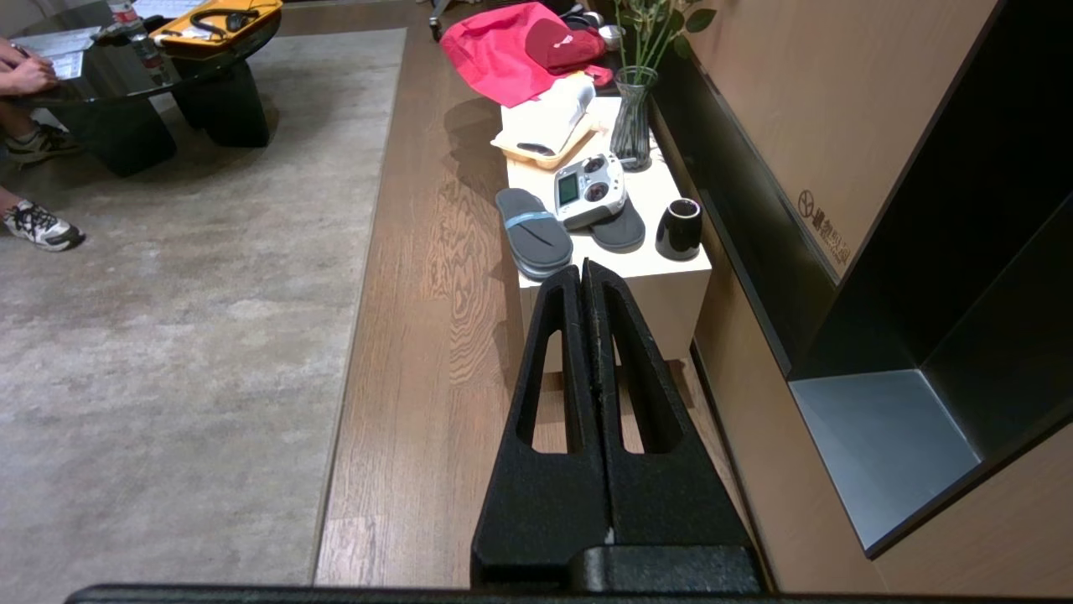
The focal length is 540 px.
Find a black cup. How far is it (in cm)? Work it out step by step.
Location: (680, 223)
Opposite edges: (675, 259), (682, 198)
Span in the image = sqrt((682 - 675)^2 + (259 - 198)^2) = 61 px
Physical span: about 12.1 cm
Depth = focal length * physical span / span in the image = 540 * 12.1 / 61 = 107.1 cm
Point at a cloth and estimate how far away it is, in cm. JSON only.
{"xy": [482, 43], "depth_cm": 162.2}
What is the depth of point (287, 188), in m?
1.97
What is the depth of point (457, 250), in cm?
172.1
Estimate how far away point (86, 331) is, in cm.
153.3
